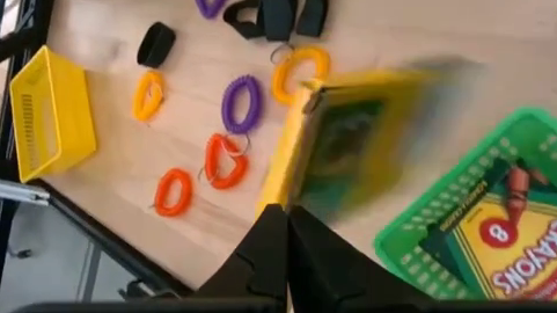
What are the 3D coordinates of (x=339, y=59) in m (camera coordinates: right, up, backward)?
(0.050, 0.079, -0.312)

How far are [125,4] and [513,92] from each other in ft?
1.44

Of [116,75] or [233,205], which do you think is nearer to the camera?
[233,205]

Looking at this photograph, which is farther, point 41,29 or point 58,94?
point 41,29

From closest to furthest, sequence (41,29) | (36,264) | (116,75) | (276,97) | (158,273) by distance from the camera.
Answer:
(276,97) → (158,273) → (116,75) → (41,29) → (36,264)

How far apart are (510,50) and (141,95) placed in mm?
365

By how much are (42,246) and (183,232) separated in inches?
91.45

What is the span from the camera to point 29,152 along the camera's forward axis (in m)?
0.50

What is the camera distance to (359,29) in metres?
0.30

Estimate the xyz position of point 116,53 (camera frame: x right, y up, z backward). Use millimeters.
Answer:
(-211, 133, -477)

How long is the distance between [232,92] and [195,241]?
15.9cm

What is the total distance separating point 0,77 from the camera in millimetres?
655

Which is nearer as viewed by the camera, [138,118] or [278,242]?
[278,242]

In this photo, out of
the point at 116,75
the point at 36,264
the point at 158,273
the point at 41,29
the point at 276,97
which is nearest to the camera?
the point at 276,97

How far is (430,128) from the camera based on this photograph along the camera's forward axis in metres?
0.27

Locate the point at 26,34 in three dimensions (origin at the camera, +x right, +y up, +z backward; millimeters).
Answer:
(-391, 190, -556)

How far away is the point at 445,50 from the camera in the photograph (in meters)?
0.27

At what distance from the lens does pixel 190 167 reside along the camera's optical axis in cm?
39.6

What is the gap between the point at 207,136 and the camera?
38.5 cm

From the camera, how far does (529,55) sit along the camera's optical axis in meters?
0.24

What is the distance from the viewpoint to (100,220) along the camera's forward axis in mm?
481

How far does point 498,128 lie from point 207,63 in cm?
27.8

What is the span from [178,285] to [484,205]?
0.30 m
